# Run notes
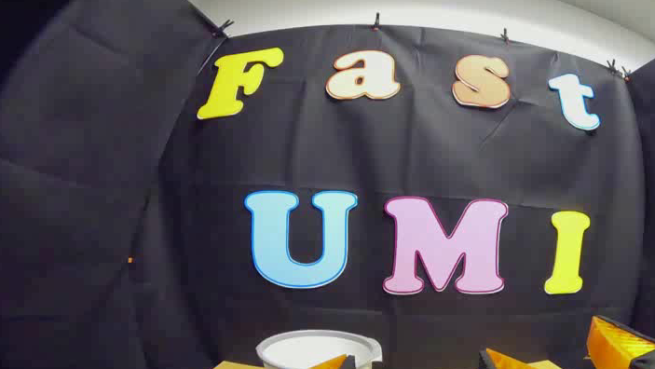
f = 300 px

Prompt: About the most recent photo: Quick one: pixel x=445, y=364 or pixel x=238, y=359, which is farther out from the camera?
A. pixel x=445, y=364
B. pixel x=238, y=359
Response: B

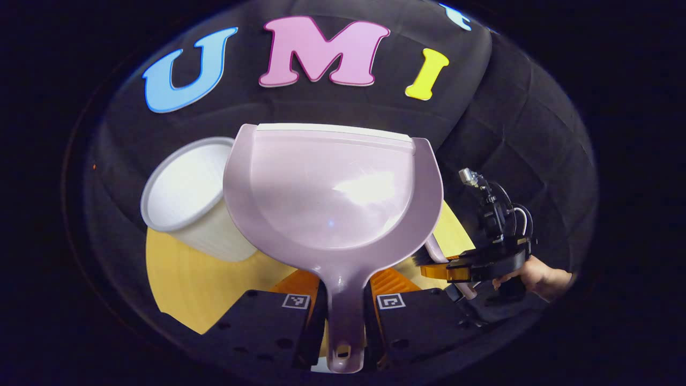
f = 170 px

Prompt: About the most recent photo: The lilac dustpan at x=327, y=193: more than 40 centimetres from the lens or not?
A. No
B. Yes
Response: A

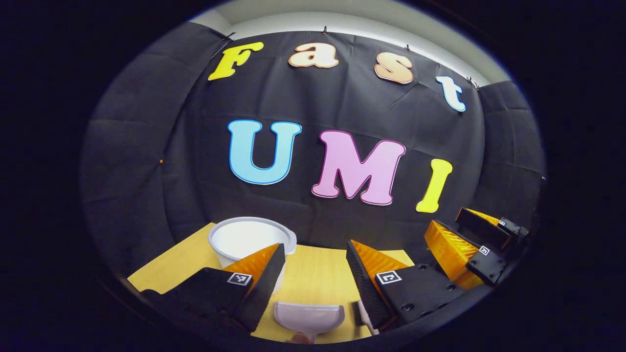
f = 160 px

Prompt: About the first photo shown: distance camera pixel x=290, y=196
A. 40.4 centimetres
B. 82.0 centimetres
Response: B

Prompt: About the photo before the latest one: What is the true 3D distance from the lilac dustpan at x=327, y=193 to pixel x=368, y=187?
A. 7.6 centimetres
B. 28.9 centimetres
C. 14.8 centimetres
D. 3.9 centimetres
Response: D

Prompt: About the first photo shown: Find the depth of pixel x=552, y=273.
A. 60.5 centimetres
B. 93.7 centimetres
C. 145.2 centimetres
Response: A

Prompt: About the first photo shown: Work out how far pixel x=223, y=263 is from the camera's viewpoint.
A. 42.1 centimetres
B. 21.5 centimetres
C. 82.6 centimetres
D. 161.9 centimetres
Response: C

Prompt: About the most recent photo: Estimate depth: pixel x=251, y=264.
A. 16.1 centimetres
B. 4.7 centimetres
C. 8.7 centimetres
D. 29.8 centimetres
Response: C

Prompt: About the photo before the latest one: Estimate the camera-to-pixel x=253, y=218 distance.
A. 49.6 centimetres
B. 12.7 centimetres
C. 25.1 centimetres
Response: B

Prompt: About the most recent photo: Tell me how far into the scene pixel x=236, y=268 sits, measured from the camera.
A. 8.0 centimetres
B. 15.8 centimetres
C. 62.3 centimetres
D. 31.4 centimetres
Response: A

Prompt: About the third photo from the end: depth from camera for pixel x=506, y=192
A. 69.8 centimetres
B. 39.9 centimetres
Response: A

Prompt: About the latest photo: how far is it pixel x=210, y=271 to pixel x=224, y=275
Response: 1.2 centimetres.

